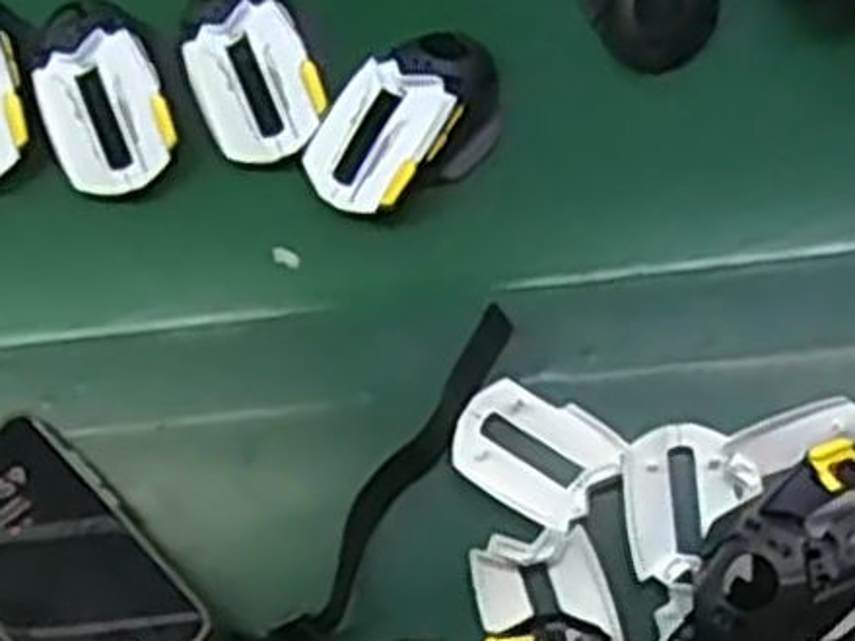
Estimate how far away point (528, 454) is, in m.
0.668
